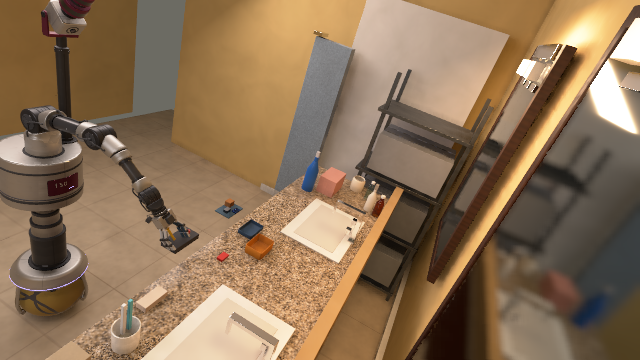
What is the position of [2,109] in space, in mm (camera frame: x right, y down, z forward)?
(-3160, -702, 3442)

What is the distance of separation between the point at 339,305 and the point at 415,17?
7.547ft

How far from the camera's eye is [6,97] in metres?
3.428

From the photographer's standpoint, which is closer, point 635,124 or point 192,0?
point 635,124

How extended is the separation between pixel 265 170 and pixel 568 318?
368.0cm

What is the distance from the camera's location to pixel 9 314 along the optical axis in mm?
2068

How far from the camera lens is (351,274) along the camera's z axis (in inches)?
65.13

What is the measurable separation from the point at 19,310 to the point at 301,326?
170.7cm

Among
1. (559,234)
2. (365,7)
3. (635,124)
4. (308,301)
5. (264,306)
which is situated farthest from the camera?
(365,7)

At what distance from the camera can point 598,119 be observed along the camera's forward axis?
701mm

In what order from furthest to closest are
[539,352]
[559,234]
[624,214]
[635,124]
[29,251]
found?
[29,251] → [559,234] → [635,124] → [539,352] → [624,214]

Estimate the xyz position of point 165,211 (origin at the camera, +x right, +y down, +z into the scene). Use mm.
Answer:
(-700, 143, 1566)

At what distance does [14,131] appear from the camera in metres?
3.626

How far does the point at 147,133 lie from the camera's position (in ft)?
14.675

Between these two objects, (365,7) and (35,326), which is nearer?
(35,326)

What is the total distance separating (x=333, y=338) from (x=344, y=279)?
1223 millimetres

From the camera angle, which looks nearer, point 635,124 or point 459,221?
point 635,124

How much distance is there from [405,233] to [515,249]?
2.057 m

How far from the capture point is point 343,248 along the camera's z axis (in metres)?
2.026

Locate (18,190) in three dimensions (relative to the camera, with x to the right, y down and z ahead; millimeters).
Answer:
(-1399, 49, 1604)

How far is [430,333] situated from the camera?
120.1 cm

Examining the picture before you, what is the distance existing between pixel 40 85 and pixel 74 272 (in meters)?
2.724

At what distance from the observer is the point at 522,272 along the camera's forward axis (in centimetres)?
71.0
